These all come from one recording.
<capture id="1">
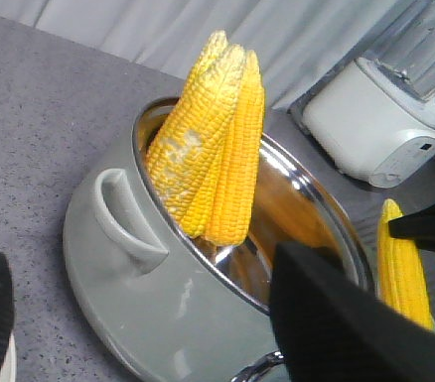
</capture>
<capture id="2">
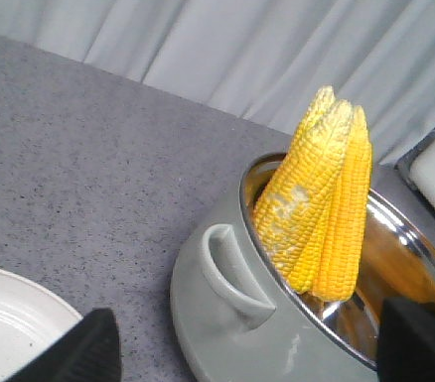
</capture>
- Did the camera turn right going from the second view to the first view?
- Yes
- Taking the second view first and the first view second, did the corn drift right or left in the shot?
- Left
